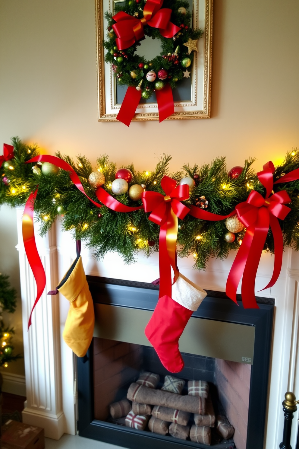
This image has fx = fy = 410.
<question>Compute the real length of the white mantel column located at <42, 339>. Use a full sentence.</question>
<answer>The actual length of the white mantel column located at <42, 339> is close to 116 cm.</answer>
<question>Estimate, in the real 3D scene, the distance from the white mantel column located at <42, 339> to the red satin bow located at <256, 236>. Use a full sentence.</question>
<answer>Between the white mantel column located at <42, 339> and the red satin bow located at <256, 236>, the distance is 120 cm.</answer>
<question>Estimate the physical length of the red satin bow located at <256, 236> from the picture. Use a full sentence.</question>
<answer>The span of the red satin bow located at <256, 236> along its longest direction is 55 cm.</answer>
